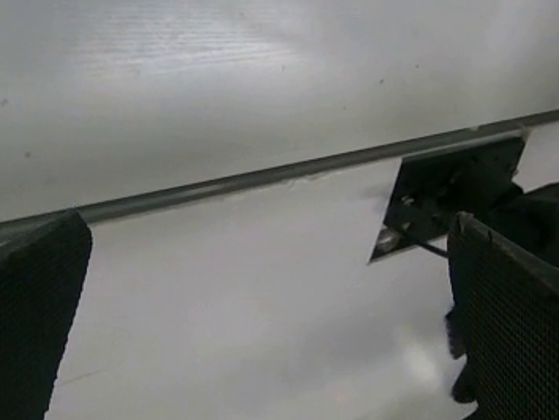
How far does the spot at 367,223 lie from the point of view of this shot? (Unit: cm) About 60.7cm
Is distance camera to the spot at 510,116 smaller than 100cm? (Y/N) Y
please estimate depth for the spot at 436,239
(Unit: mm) About 687mm
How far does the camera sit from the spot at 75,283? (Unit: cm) About 14.2cm
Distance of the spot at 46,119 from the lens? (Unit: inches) About 14.5in
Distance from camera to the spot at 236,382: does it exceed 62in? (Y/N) N
